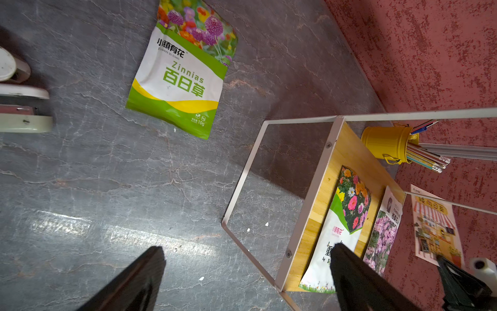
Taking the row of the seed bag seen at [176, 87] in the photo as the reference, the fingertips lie below it.
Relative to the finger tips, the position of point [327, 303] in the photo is lower.
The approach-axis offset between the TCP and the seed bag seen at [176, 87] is 8 in.
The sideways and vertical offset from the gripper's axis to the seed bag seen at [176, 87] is 4 in to the left and 2 in up.
